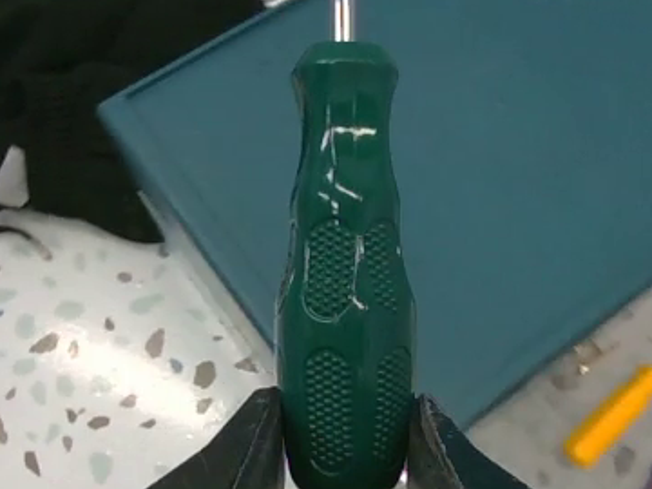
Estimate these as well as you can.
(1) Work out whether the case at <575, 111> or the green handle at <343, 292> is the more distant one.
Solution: the case
